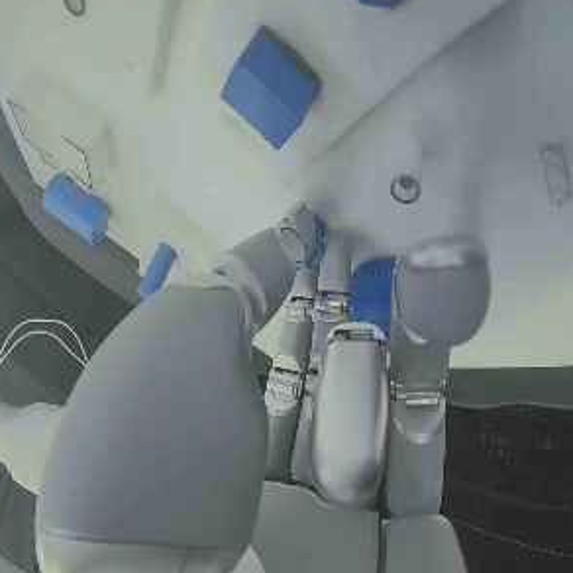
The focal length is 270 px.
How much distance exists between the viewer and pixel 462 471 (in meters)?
0.504

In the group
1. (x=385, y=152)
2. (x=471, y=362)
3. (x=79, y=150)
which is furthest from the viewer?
(x=471, y=362)

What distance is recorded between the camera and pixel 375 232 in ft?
0.372

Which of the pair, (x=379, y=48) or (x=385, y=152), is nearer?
(x=379, y=48)

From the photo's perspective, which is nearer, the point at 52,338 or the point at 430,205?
the point at 430,205

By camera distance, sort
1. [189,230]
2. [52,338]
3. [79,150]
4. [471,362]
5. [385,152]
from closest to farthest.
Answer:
[385,152]
[79,150]
[471,362]
[189,230]
[52,338]

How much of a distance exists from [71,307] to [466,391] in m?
1.628

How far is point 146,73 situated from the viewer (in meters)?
0.088

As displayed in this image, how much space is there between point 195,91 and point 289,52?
0.141ft

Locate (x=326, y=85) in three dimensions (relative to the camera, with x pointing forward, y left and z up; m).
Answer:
(0.074, -0.014, 0.049)

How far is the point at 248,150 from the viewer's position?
0.107 m

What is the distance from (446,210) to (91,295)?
1654 mm

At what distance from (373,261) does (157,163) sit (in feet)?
0.409

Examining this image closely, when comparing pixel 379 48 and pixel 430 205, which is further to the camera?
pixel 430 205

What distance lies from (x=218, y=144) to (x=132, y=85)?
0.047 m

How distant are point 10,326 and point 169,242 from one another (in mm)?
1400

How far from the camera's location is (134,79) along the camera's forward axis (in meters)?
0.094

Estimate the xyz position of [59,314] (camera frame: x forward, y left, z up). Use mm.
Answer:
(1071, 1189, -90)

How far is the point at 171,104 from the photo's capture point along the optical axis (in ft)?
0.337

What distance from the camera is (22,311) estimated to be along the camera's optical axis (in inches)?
35.81

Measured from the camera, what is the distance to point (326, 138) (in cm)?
8.8

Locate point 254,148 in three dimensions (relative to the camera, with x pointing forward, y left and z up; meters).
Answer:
(0.105, 0.012, 0.046)

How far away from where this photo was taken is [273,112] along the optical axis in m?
0.068
